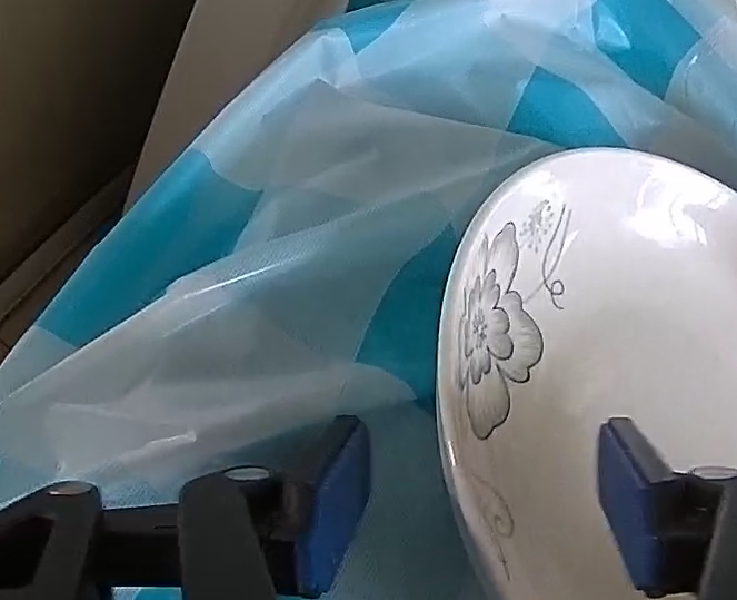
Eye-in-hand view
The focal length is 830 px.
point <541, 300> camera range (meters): 0.178
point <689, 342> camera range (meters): 0.200
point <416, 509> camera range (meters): 0.145
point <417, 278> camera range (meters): 0.174
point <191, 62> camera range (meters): 0.477
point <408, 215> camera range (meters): 0.178
